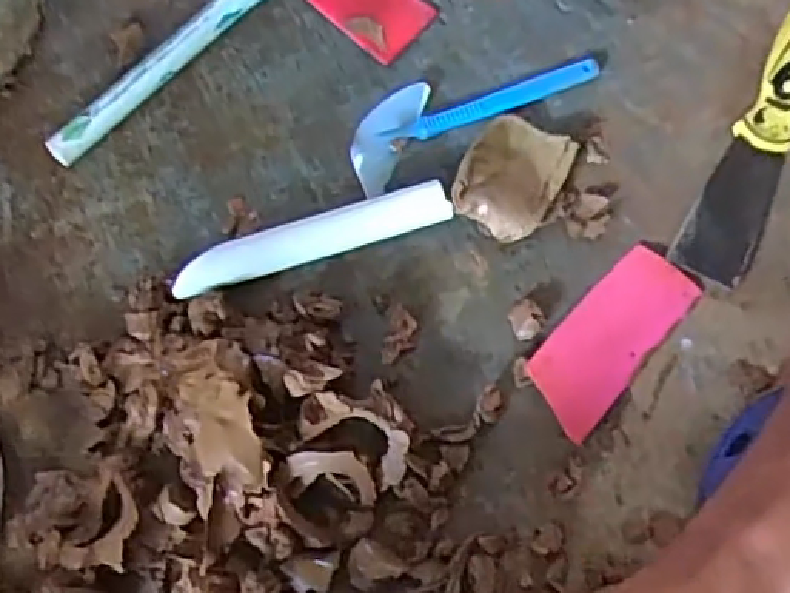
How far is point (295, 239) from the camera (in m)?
0.45
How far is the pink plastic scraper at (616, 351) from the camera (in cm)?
45.9
